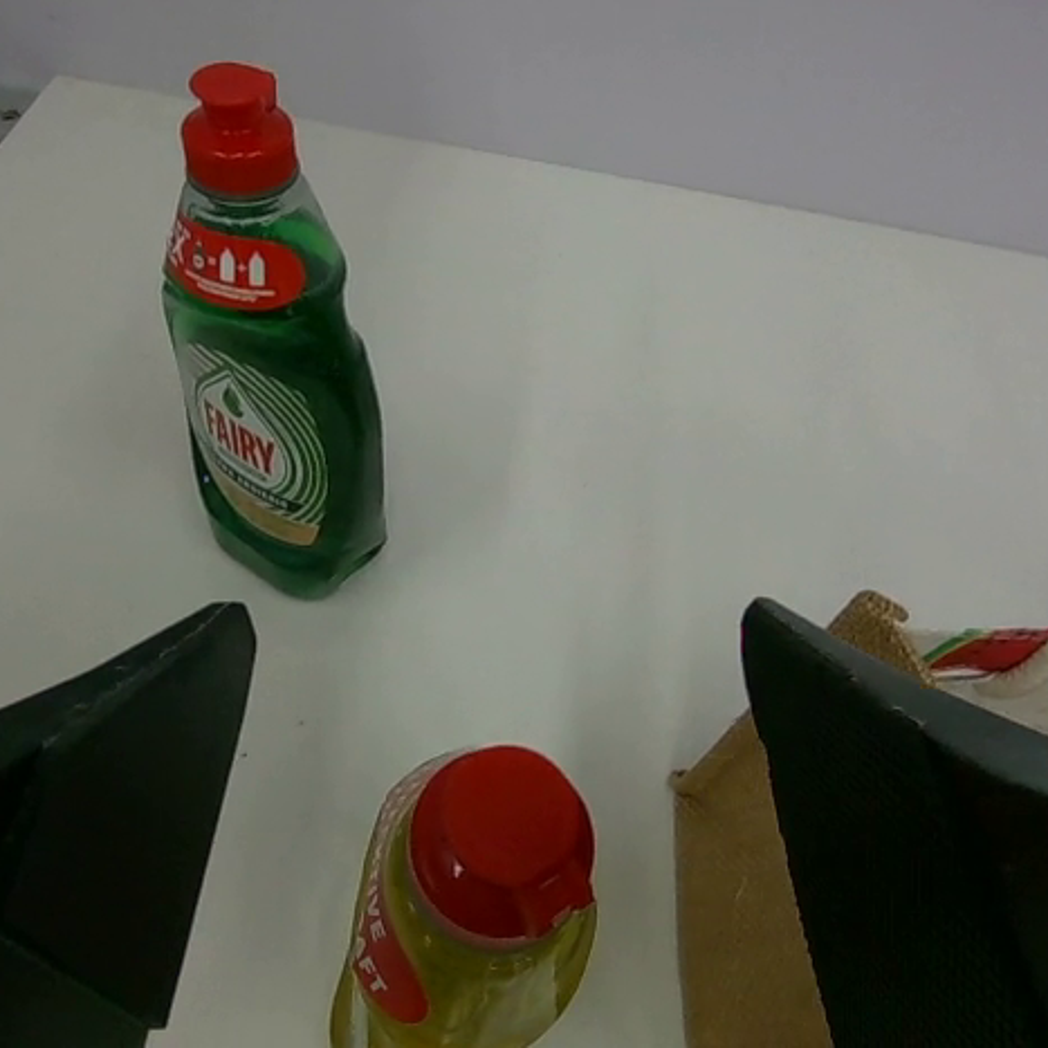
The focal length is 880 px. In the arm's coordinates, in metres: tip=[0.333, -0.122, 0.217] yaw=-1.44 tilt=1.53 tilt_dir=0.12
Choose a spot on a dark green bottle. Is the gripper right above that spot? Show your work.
Dark green bottle: pixel (268, 398)
Spot straight below the gripper: (414, 909)
Error right in the picture ≈ -0.062 m
Error up in the picture ≈ 0.126 m
Picture right, in the arm's axes = (cos(yaw), sin(yaw)) = (cos(-1.44), sin(-1.44)) = (0.130, -0.991)
Picture up, in the arm's axes = (-sin(yaw), cos(yaw)) = (0.991, 0.130)
Move = error right * picture right + error up * picture up = -0.062 * (0.130, -0.991) + 0.126 * (0.991, 0.130) = (0.117, 0.078) m
Goal = tip + move = (0.333, -0.122) + (0.117, 0.078) = (0.450, -0.044) m
Distance to move = sqrt(0.117^2 + 0.078^2) = 0.141 m
Lined up (within 0.02 m)? 0.141 >= 0.02, so no
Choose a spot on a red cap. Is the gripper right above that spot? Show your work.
Red cap: pixel (481, 894)
Spot straight below the gripper: (414, 909)
Error right in the picture ≈ -0.001 m
Error up in the picture ≈ -0.042 m
Picture right, in the arm's axes = (cos(yaw), sin(yaw)) = (cos(-1.44), sin(-1.44)) = (0.130, -0.991)
Picture up, in the arm's axes = (-sin(yaw), cos(yaw)) = (0.991, 0.130)
Move = error right * picture right + error up * picture up = -0.001 * (0.130, -0.991) + (-0.042) * (0.991, 0.130) = (-0.042, -0.004) m
Goal = tip + move = (0.333, -0.122) + (-0.042, -0.004) = (0.291, -0.126) m
Distance to move = sqrt((-0.042)^2 + (-0.004)^2) = 0.042 m
Lined up (within 0.02 m)? 0.042 >= 0.02, so no
